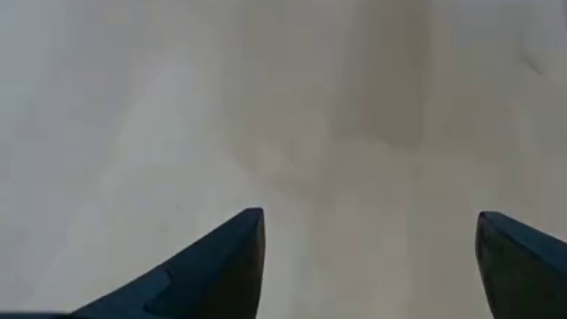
Order the point at (x=458, y=35) and the point at (x=257, y=94) by distance to the camera: which is closest? The point at (x=257, y=94)
quick q: the point at (x=342, y=33) under 100 millimetres from the cam? No
Depth to the point at (x=457, y=220), please. Roughly is fine. Approximately 205 millimetres
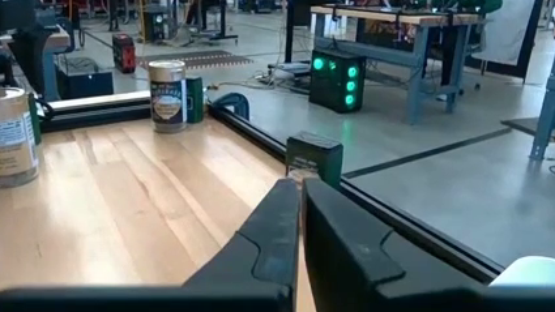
Order the point at (x=553, y=4) and the point at (x=15, y=26) by distance to the camera: which is closest? The point at (x=15, y=26)
quick q: the point at (x=141, y=176) under 400 millimetres from the cam? No
Depth to the point at (x=542, y=272), please. Roughly is fine. Approximately 269 millimetres
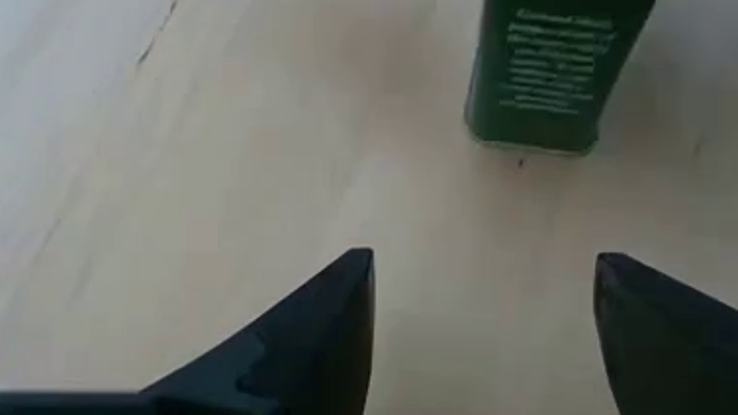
Order the point at (x=635, y=20) and the point at (x=533, y=181) by distance to the camera: which is closest? The point at (x=635, y=20)
quick q: the point at (x=562, y=398) under 200 millimetres from the cam? Yes
Depth to the point at (x=183, y=124), please. Roughly is fine. Approximately 161 millimetres
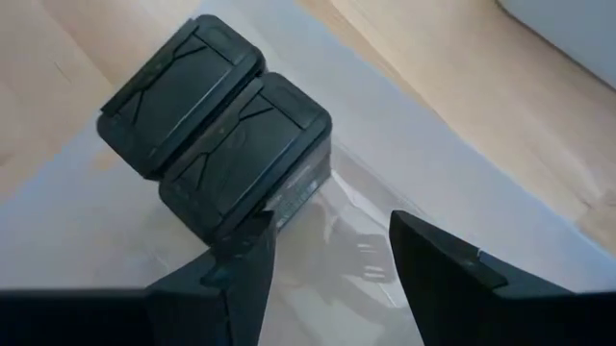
Order the point at (x=349, y=288) and the point at (x=313, y=134) by distance to the camera: which is closest? The point at (x=313, y=134)
quick q: the point at (x=470, y=44) under 480 millimetres from the cam? Yes
Depth to the point at (x=405, y=276), please. Roughly is fine. Approximately 104 millimetres
